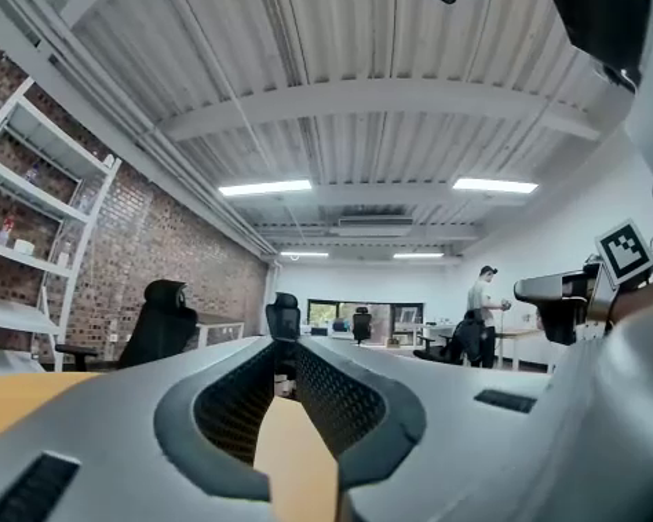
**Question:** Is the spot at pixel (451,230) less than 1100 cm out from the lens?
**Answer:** Yes.

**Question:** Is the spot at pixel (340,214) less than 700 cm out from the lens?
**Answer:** Yes.

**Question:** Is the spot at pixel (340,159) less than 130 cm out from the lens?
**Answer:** No.

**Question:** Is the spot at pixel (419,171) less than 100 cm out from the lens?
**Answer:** No.

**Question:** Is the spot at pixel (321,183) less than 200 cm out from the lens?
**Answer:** No.

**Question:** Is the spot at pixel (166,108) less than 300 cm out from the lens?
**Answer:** Yes.

